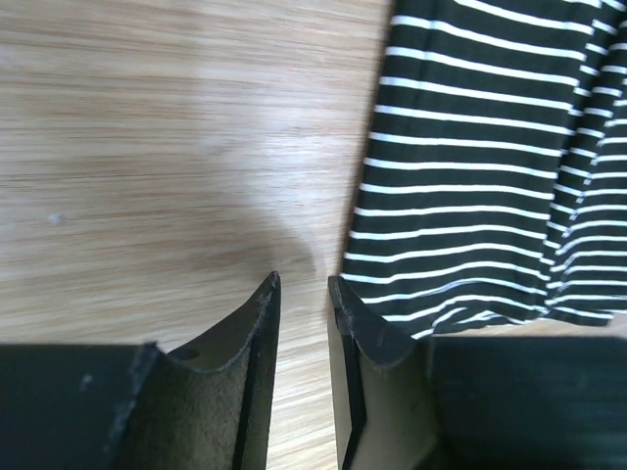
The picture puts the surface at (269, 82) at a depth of 0.125m.
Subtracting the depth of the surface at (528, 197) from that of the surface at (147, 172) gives -0.070m.
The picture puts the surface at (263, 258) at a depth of 0.147m.
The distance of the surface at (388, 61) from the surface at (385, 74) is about 0.005m.
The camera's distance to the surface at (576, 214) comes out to 0.215m.
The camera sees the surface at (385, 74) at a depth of 0.140m.
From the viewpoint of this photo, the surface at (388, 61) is 0.138m away.
